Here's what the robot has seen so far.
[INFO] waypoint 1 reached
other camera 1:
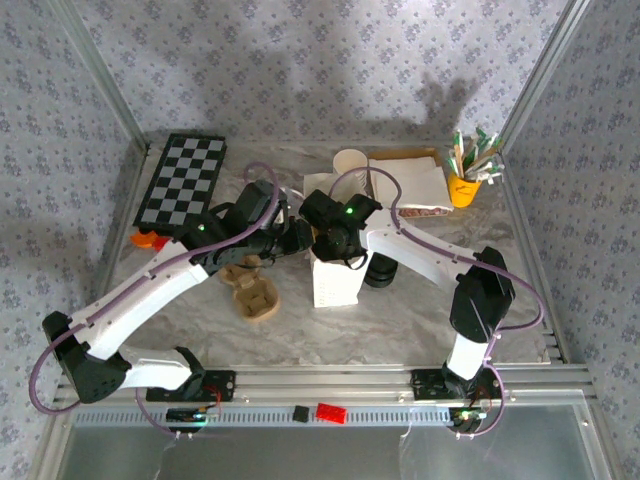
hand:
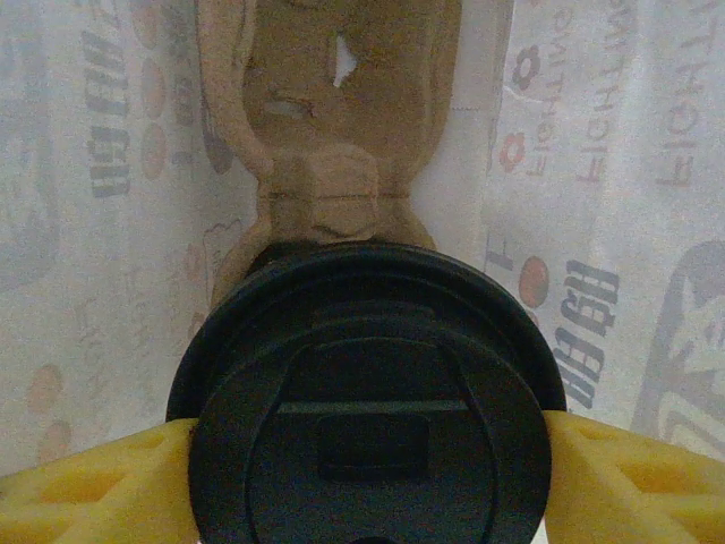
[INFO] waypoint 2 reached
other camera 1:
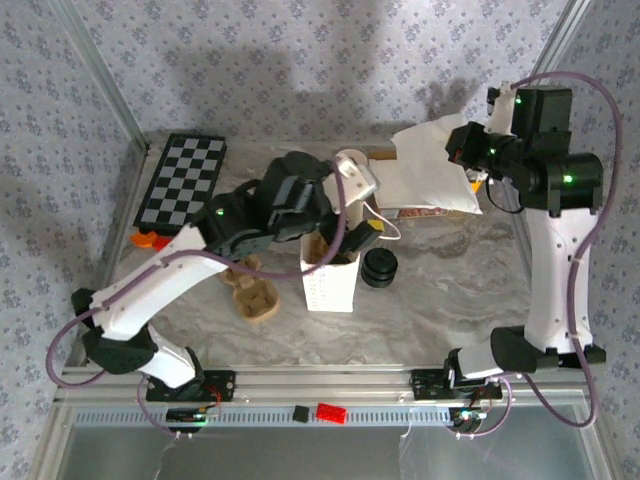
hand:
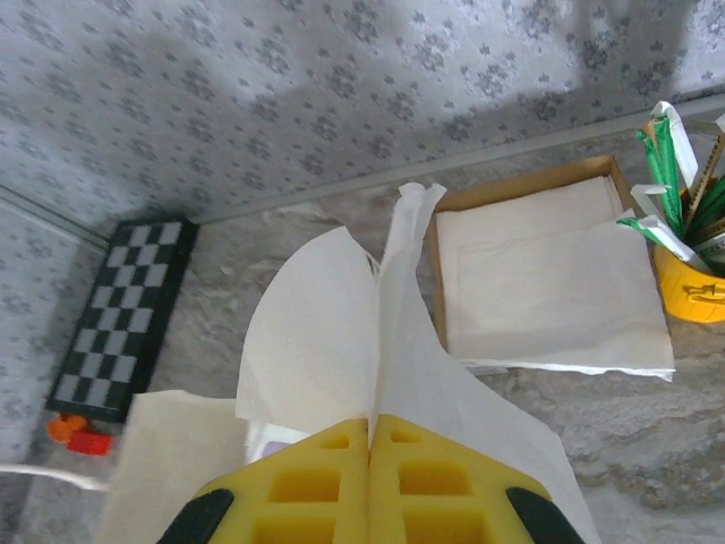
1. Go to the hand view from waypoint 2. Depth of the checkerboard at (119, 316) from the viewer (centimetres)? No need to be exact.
Around 74 cm.
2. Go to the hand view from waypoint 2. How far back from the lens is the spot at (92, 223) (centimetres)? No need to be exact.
Around 91 cm.
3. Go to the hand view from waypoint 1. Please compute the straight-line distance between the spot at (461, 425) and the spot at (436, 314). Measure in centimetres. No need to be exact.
Around 2 cm.
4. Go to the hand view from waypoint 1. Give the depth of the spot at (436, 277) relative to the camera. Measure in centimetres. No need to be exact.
Around 9 cm.
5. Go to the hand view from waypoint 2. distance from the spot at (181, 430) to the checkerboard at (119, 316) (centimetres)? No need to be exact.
Around 52 cm.
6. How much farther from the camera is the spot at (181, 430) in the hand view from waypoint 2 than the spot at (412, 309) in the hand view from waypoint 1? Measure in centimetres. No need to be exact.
23 cm.
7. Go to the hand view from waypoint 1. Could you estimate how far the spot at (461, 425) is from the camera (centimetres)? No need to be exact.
Around 8 cm.
